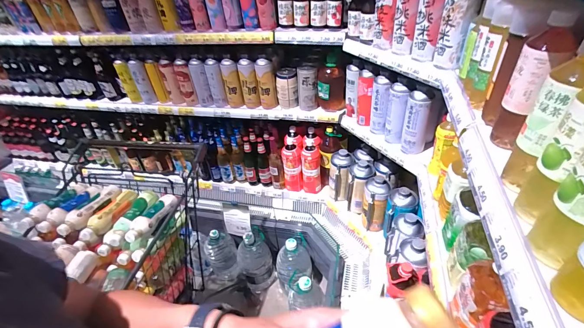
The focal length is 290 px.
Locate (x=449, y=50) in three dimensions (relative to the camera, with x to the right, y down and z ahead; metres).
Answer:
(0.419, -0.301, 0.777)

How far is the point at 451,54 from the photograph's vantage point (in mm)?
782

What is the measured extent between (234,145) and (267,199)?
13.40 inches

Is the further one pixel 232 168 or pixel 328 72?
pixel 232 168

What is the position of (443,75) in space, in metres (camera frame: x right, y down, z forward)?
(0.407, -0.237, 0.786)

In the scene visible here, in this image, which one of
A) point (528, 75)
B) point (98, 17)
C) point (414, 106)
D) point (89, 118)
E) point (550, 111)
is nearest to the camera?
point (550, 111)

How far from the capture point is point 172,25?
1232mm

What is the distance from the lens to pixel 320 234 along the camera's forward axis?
57.16 inches

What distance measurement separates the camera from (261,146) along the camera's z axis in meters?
1.473

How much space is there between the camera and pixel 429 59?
845 mm

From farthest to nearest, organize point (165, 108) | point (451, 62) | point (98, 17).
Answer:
point (165, 108), point (98, 17), point (451, 62)

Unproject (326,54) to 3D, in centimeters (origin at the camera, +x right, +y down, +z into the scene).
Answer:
(14.2, -44.6, 119.3)

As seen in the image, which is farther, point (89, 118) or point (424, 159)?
point (89, 118)

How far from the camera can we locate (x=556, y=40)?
0.419 metres

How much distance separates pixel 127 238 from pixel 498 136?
909 mm

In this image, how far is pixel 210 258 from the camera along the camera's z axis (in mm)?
1614

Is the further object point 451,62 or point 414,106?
point 414,106

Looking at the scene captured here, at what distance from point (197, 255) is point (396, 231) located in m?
1.099

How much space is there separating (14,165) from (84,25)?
1.304 meters

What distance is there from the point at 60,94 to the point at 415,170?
6.336 feet

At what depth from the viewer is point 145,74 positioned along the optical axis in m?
1.492

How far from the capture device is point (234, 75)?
137.0 centimetres

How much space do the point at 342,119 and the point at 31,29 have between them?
156.8 cm
